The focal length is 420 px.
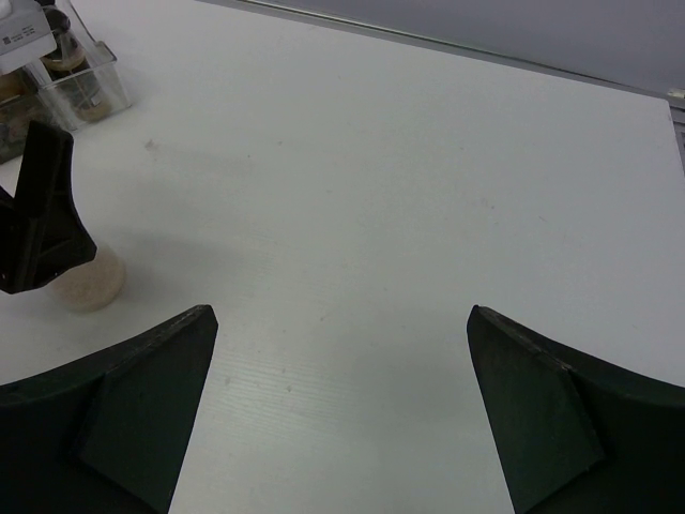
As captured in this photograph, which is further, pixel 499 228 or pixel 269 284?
pixel 499 228

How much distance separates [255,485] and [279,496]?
0.021 metres

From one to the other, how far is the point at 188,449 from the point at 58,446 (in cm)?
29.5

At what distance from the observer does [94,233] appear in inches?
16.00

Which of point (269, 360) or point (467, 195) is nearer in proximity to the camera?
point (269, 360)

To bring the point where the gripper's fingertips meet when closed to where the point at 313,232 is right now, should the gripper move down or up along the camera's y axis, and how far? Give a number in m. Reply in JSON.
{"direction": "up", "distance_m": 0.043}

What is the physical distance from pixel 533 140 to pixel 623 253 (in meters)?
0.164

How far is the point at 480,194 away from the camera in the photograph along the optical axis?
0.462m

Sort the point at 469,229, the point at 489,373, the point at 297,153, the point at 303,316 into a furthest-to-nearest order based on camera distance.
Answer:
the point at 297,153, the point at 469,229, the point at 303,316, the point at 489,373

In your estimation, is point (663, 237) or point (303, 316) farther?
point (663, 237)

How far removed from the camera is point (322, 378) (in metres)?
0.361

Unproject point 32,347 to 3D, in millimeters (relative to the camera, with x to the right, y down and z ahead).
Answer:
(-260, 78, 354)

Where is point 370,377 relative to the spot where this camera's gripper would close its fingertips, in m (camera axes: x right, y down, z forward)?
(0.028, 0.084, 0.215)

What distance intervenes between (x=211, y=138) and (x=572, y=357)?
1.475 ft

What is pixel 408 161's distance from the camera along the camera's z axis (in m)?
0.476

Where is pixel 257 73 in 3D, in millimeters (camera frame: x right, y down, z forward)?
(-101, -226, 522)

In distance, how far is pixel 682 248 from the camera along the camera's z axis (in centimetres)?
45.1

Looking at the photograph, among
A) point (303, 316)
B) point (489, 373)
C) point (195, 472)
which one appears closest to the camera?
point (489, 373)

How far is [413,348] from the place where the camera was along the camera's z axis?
1.241 feet

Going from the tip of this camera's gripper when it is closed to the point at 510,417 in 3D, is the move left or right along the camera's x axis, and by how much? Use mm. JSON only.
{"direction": "right", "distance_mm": 45}

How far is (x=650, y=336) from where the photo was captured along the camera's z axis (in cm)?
40.1

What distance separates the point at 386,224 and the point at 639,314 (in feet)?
0.866

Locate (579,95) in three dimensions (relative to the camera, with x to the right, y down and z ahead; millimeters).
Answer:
(316, -209, 548)

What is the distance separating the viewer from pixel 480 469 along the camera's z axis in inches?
13.28

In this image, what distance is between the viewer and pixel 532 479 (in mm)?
98

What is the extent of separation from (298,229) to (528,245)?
239 mm

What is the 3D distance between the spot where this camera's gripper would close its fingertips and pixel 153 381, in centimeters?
6.6
